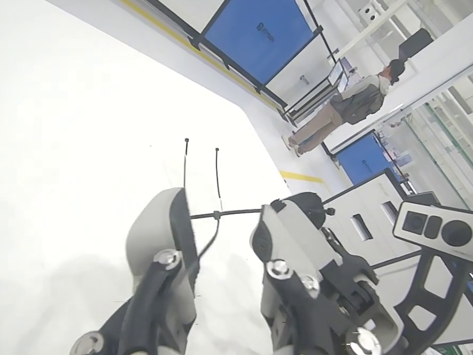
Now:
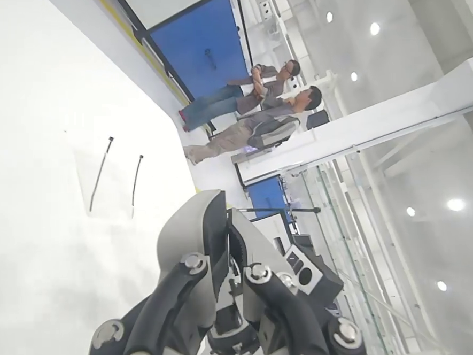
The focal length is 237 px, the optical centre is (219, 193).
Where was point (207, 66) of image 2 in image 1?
[261, 39]
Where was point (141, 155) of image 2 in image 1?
[217, 148]
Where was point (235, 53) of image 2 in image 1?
[292, 14]
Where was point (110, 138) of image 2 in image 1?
[186, 140]
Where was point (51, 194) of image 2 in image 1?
[149, 201]
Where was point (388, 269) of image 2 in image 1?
out of view
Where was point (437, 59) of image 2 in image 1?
out of view
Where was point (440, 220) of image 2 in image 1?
out of view
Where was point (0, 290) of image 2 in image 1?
[130, 286]
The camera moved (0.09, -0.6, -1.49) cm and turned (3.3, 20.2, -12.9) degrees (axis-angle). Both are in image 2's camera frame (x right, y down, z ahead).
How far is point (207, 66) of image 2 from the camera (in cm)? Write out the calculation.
Same point in image 1: (261, 39)
Lens distortion: small
Without the rotation = (261, 39) rotated by (-3.3, -20.2, 12.9) degrees = (208, 64)
Shift in y = 64 - 66 = -2 px, too small to triangulate
Depth ≈ 265.4 cm
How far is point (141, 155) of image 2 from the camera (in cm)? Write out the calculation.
Same point in image 1: (217, 148)
Lens distortion: small
Without the rotation = (217, 148) rotated by (-3.3, -20.2, 12.9) degrees = (140, 151)
Shift in y = 151 - 155 = -4 px, too small to triangulate
Depth ≈ 47.7 cm
